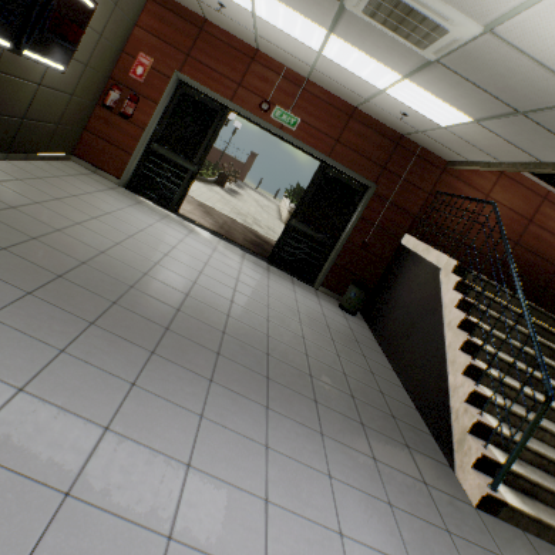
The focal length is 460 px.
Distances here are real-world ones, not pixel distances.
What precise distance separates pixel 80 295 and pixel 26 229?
3.85ft

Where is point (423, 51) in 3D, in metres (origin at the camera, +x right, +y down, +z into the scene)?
(1.31, -2.03, 3.83)

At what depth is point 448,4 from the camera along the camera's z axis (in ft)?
9.75

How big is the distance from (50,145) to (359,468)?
6471 mm

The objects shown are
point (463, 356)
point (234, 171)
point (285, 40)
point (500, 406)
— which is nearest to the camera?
point (500, 406)

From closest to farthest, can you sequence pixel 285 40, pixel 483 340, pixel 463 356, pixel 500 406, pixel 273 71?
pixel 500 406
pixel 463 356
pixel 483 340
pixel 285 40
pixel 273 71

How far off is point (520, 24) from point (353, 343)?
4723 mm

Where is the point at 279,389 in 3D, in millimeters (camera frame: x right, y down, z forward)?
(30, 963, 4170)

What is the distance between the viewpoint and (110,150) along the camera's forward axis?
8013mm

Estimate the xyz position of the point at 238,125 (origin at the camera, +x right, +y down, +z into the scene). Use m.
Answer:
(-2.33, -9.27, 26.87)

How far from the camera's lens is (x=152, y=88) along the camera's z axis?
7.75m

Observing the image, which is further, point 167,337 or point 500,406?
point 500,406

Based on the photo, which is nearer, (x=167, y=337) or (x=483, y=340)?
(x=167, y=337)

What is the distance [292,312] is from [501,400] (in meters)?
2.83

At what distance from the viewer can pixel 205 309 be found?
4971mm

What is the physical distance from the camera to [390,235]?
850 cm

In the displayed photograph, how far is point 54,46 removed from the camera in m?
5.58

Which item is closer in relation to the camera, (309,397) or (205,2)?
(309,397)

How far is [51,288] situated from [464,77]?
13.4 ft

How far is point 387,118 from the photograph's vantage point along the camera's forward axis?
739 centimetres

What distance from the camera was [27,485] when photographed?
213 centimetres

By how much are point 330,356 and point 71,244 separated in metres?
3.18

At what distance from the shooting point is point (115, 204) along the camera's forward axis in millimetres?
6951
